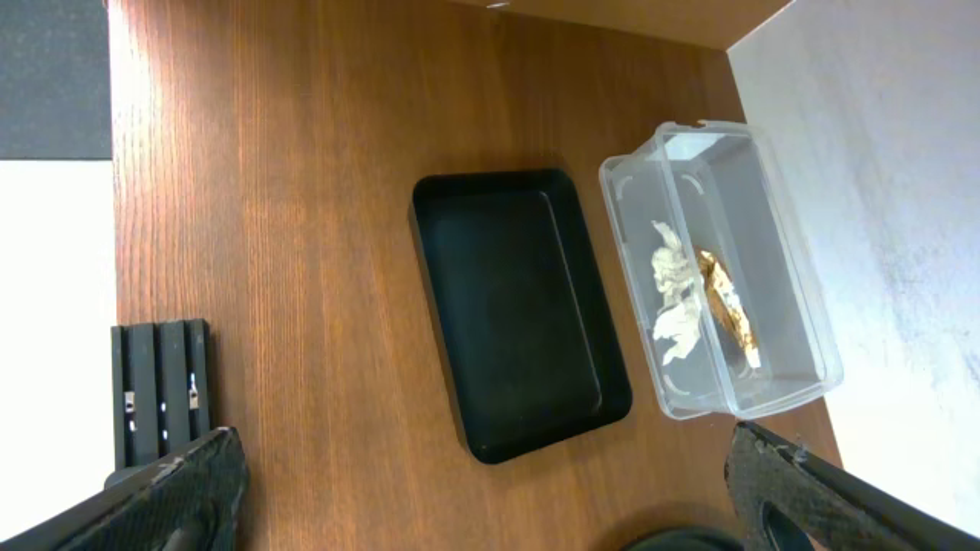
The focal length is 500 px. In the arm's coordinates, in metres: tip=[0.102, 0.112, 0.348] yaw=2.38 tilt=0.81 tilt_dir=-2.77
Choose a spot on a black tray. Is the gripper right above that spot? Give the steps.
Black tray: at (539, 381)
Where the gripper would land: (313, 413)
Error right in the image ≈ 0.219 m
Error up in the image ≈ 0.034 m
Image right, in the arm's axes = (cos(yaw), sin(yaw)) = (cos(2.38), sin(2.38)) = (-0.724, 0.690)
Image up, in the arm's axes = (-sin(yaw), cos(yaw)) = (-0.690, -0.724)
Move = error right × image right + error up × image up = 0.219 × (-0.724, 0.690) + 0.034 × (-0.690, -0.724) = (-0.182, 0.126) m
New position = tip + move = (0.102, 0.112) + (-0.182, 0.126) = (-0.080, 0.238) m
Length of the move = √((-0.182)² + 0.126²) = 0.221 m
Lined up (within 0.02 m)? 0.221 ≥ 0.02, so no
